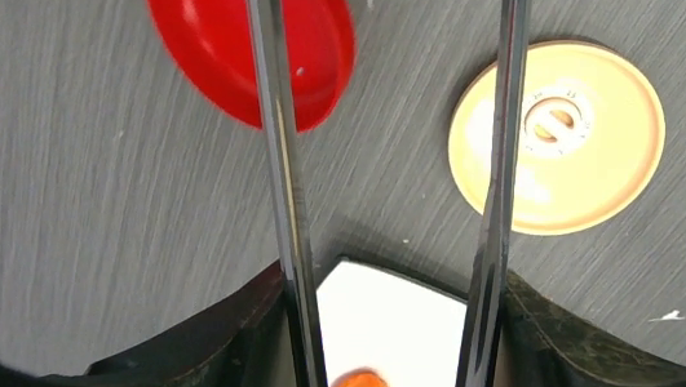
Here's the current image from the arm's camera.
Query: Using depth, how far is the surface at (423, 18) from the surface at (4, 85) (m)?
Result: 0.250 m
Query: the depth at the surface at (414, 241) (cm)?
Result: 36.0 cm
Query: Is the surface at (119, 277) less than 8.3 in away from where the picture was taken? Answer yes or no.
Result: no
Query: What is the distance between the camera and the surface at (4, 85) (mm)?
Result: 349 mm
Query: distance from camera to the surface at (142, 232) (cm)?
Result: 39.2 cm
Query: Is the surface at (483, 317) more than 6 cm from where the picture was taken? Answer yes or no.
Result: yes
